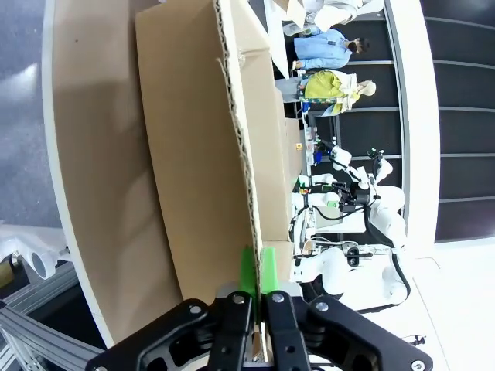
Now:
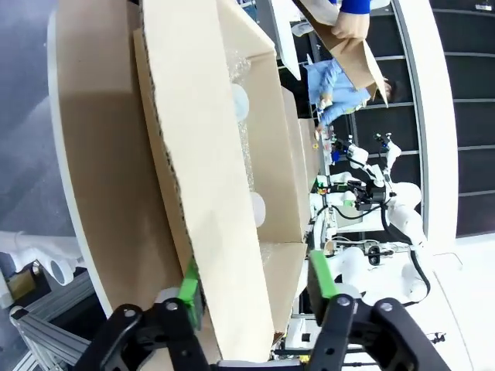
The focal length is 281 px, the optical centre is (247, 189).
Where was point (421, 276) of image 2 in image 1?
[401, 279]
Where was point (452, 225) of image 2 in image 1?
[431, 230]
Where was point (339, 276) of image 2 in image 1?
[320, 276]
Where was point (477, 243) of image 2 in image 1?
[456, 248]
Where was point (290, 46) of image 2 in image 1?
[280, 45]
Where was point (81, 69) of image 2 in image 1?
[77, 54]
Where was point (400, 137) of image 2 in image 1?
[383, 142]
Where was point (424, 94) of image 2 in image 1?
[410, 100]
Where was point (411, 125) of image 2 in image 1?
[395, 130]
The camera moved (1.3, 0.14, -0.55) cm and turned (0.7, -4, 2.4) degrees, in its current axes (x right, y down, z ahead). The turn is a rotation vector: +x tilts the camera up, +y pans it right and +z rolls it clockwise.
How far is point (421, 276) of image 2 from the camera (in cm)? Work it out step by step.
Match in image 1: (401, 279)
Lens distortion: too large to triangulate
Depth ≈ 102.8 cm
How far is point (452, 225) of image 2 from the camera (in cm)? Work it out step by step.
Match in image 1: (431, 230)
Lens distortion: too large to triangulate
Depth ≈ 434.5 cm
